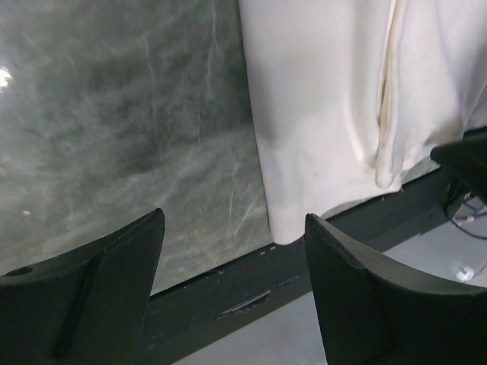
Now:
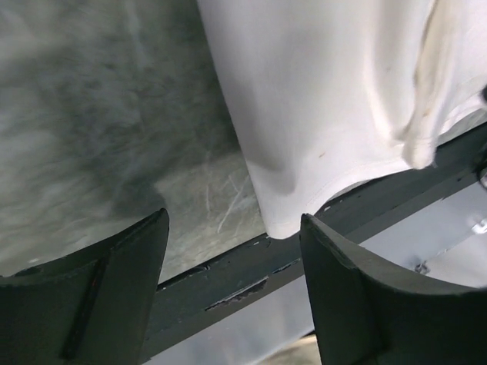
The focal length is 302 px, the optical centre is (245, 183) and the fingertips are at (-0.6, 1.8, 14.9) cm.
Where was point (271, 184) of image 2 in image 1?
[279, 194]
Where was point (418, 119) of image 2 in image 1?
[380, 150]
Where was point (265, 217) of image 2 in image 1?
[272, 223]
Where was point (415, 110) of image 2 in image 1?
[379, 143]
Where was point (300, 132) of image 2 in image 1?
[301, 155]
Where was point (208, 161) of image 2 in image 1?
[235, 171]
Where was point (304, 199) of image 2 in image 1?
[304, 209]
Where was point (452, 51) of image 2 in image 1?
[400, 104]
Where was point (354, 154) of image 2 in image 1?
[340, 177]
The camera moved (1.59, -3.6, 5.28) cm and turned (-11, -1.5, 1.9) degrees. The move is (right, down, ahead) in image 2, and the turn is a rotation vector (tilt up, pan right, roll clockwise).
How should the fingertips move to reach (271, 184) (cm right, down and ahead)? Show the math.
In image 1: (279, 194)
Lens distortion: small
Without the rotation = (279, 194) rotated by (11, 1.5, -1.9) degrees = (287, 134)
Disparity in y = 134 - 184 = -50 px
Pixels from centre = 134 - 183 = -49 px
Depth = (focal length * move down - pixels from centre * move ahead) / disparity = (302 * (-3.6) - (-49) * 5.28) / (-50) = (-1087.2 - (-258.72)) / (-50) = -828.48 / (-50) = 16.6 cm
Right of the camera = (x - centre x) * depth / focal length = (271 - 245) * 16.6 / 302 = 1.4 cm
Down from the camera = (y - centre y) * depth / focal length = (184 - 183) * 16.6 / 302 = 0.1 cm
Offset = (right, down, depth) - fingertips = (1.4, 0.1, 16.6) - (-0.6, 1.8, 14.9) = (2.0, -1.7, 1.7) cm
Between the fingers? no
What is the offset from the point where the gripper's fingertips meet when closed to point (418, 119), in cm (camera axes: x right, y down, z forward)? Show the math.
In image 1: (380, 150)
Lens distortion: small
Without the rotation = (380, 150) rotated by (11, 1.5, -1.9) degrees = (393, 84)
Disparity in y = 84 - 119 = -35 px
Pixels from centre = 84 - 183 = -99 px
Depth = (focal length * move down - pixels from centre * move ahead) / disparity = (302 * (-3.6) - (-99) * 5.28) / (-35) = (-1087.2 - (-522.72)) / (-35) = -564.48 / (-35) = 16.1 cm
Right of the camera = (x - centre x) * depth / focal length = (418 - 245) * 16.1 / 302 = 9.2 cm
Down from the camera = (y - centre y) * depth / focal length = (119 - 183) * 16.1 / 302 = -3.4 cm
Offset = (right, down, depth) - fingertips = (9.2, -3.4, 16.1) - (-0.6, 1.8, 14.9) = (9.8, -5.2, 1.2) cm
Between the fingers? no
